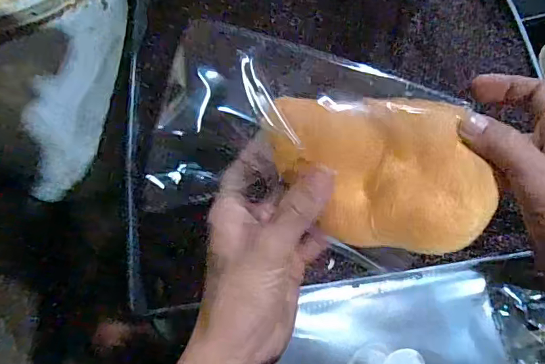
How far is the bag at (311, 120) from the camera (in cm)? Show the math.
Edges: (152, 131), (498, 195)
True size: about 21.0 cm
Apparent size = sqrt((498 - 152)^2 + (195 - 131)^2) = 352 px
Focal length: about 460 px
Distance = focal length * true size / apparent size = 460 * 21.0 / 352 = 27.4 cm
